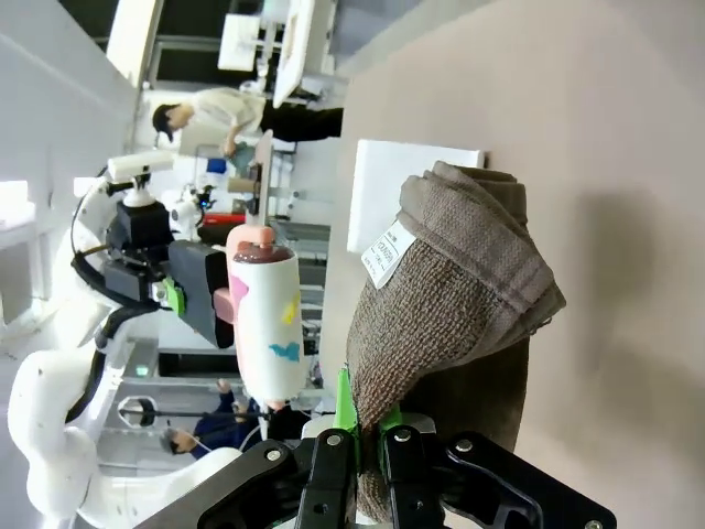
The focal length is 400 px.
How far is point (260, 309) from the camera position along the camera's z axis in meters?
0.25

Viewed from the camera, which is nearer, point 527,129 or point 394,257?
point 394,257

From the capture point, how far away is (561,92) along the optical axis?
25.0 cm

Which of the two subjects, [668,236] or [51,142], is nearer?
[668,236]

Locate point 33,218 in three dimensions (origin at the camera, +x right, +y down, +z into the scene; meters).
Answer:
(-2.682, -0.505, 2.705)

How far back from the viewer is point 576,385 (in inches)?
9.57

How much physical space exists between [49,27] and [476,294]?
4099 millimetres

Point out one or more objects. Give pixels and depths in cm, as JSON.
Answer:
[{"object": "roller", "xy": [266, 320], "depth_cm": 25.6}, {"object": "cloth", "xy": [452, 299], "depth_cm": 10.8}]

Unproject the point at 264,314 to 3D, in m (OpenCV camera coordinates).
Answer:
(-0.051, 0.024, 0.255)

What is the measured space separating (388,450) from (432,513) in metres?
0.02

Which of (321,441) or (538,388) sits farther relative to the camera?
(538,388)

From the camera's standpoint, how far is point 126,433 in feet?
13.05

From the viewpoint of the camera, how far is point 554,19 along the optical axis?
240mm

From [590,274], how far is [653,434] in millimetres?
114

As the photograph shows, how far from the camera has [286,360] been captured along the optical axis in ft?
0.87

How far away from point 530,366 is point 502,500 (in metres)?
0.25

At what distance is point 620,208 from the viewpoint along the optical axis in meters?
0.20

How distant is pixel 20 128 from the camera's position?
2.31 m
